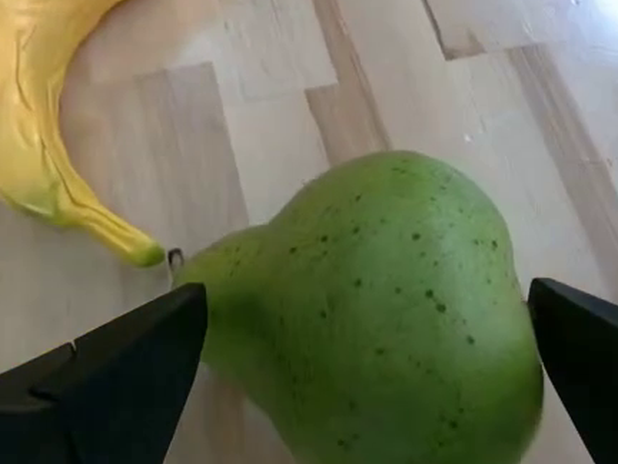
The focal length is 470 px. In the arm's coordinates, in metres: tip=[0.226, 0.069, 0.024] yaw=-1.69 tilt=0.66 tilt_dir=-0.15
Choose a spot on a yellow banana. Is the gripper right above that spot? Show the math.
Yellow banana: pixel (30, 109)
Spot straight below the gripper: (380, 307)
Offset right in the picture ≈ -0.100 m
Offset up in the picture ≈ 0.060 m
Picture right, in the arm's axes = (cos(yaw), sin(yaw)) = (cos(-1.69), sin(-1.69)) = (-0.119, -0.993)
Picture up, in the arm's axes = (-sin(yaw), cos(yaw)) = (0.993, -0.119)
Move = offset right * picture right + offset up * picture up = -0.100 * (-0.119, -0.993) + 0.060 * (0.993, -0.119) = (0.071, 0.092) m
Target = tip + move = (0.226, 0.069) + (0.071, 0.092) = (0.297, 0.161) m
Distance to move = sqrt(0.071^2 + 0.092^2) = 0.116 m
Lined up (within 0.02 m)? 0.116 >= 0.02, so no
